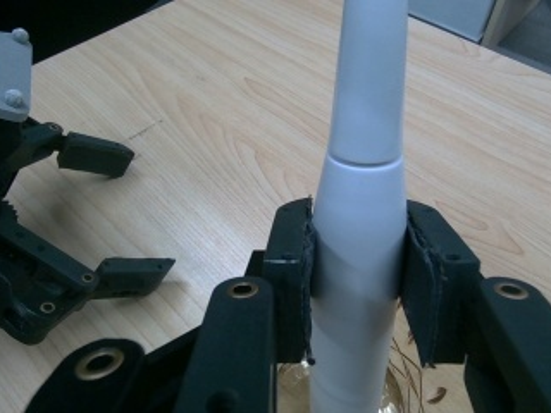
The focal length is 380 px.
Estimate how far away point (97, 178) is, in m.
0.264
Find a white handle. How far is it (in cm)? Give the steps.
Pixel: (362, 172)
Opposite edges: (314, 205), (405, 207)
Span in pixels = sqrt((405 - 314)^2 + (207 - 205)^2) = 91 px
Actual span: about 2.1 cm
Depth = focal length * actual span / span in pixels = 380 * 2.1 / 91 = 8.8 cm
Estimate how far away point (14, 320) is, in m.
0.155
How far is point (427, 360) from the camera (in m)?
0.079
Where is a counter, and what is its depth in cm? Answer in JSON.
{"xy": [515, 155], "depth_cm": 27.4}
